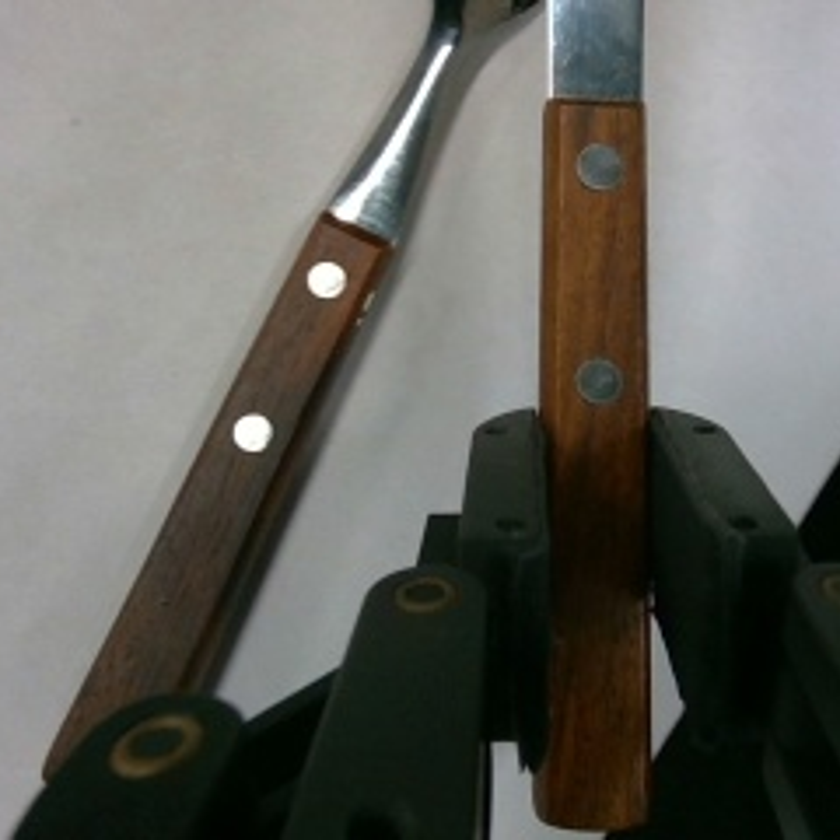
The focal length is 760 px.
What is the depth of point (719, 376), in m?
0.14
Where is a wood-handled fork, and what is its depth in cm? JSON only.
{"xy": [264, 474], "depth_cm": 12.1}
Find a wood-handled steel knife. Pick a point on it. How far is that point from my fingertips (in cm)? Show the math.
Where the fingertips would meet: pixel (596, 471), depth ≈ 11.4 cm
Wood-handled steel knife: pixel (596, 456), depth ≈ 9.1 cm
Forward = object depth - fingertip depth = 9.1 - 11.4 = -2.3 cm
Right of the fingertips ≈ -0.2 cm
Down from the fingertips ≈ -0.3 cm
Straight-line distance = √(forward² + right² + down²) = √((-2.3)² + (-0.2)² + (-0.3)²) = 2.3 cm
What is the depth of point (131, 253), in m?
0.13
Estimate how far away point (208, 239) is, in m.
0.13
